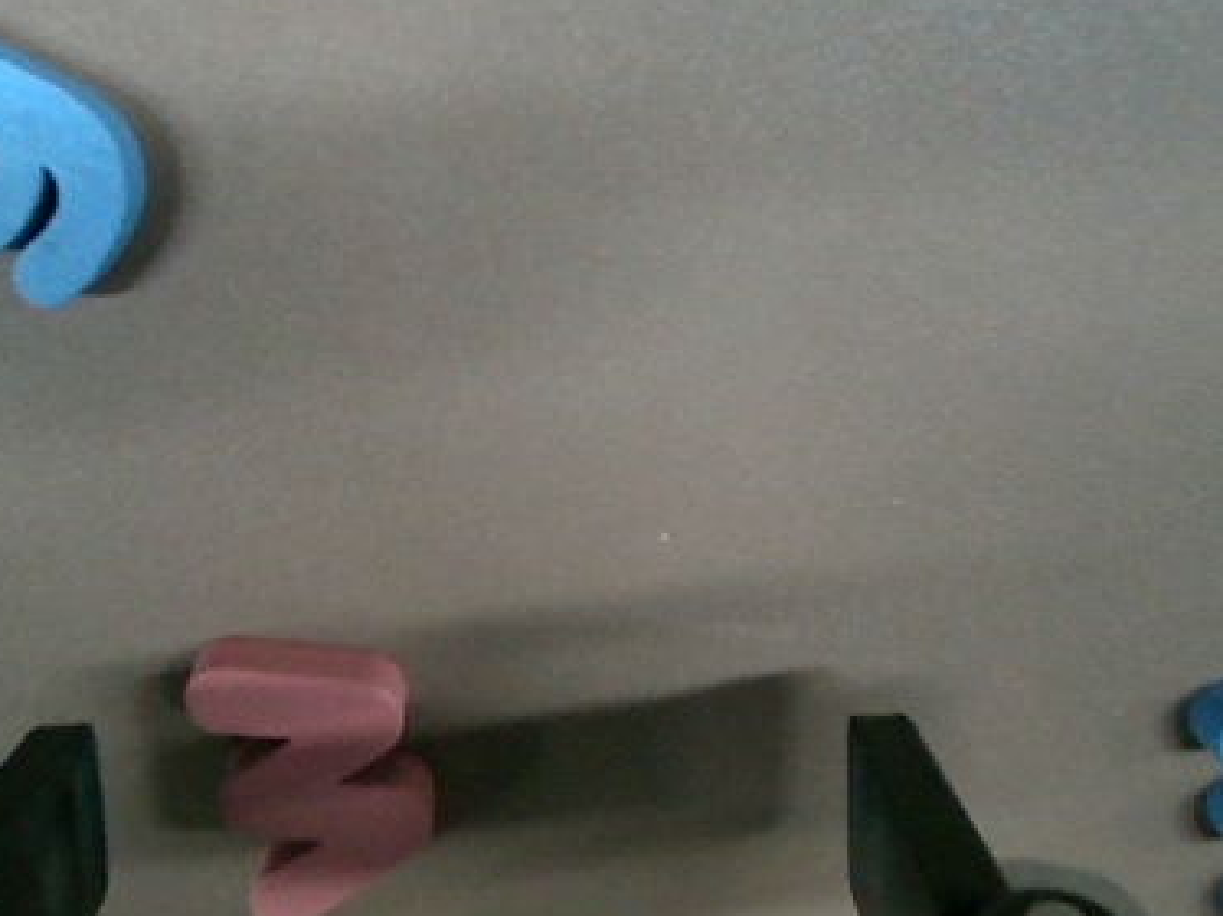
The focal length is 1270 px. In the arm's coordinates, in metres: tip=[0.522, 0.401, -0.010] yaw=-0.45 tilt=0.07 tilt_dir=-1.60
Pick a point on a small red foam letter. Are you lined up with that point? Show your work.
Small red foam letter: at (338, 803)
Going straight down, the gripper lands at: (476, 737)
Error right in the image ~ -0.016 m
Error up in the image ~ 0.001 m
Image right, in the arm's axes = (cos(yaw), sin(yaw)) = (cos(-0.45), sin(-0.45)) = (0.900, -0.435)
Image up, in the arm's axes = (-sin(yaw), cos(yaw)) = (0.435, 0.900)
Move = error right * image right + error up * image up = -0.016 * (0.900, -0.435) + 0.001 * (0.435, 0.900) = (-0.014, 0.008) m
Target = tip + move = (0.522, 0.401) + (-0.014, 0.008) = (0.508, 0.409) m
Distance to move = sqrt((-0.014)**2 + 0.008**2) = 0.016 m
Lined up (within 0.02 m)? 0.016 < 0.02, so yes
